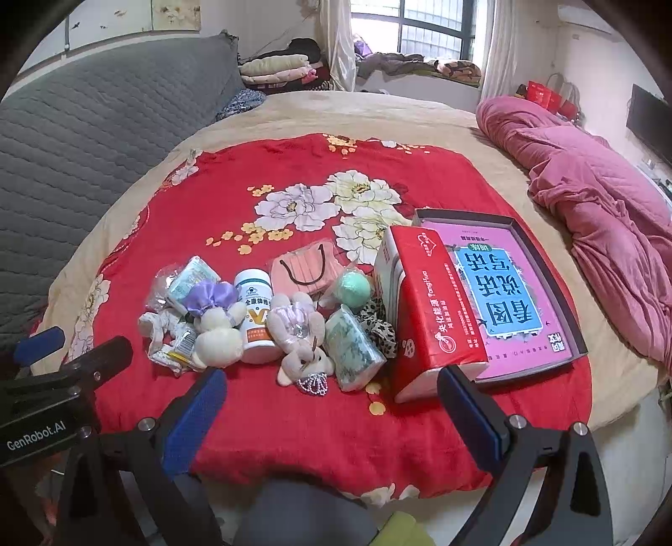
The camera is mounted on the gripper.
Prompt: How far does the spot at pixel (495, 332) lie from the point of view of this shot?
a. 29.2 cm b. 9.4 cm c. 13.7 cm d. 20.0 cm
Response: a.

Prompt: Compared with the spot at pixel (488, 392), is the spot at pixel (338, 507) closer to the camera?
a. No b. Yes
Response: b.

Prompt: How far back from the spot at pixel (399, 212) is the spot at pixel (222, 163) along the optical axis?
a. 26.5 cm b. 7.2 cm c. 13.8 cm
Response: c.

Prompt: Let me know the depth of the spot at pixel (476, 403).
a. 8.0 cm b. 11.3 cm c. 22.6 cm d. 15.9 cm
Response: a.

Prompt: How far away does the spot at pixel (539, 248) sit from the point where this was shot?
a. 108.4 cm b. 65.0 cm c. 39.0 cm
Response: c.

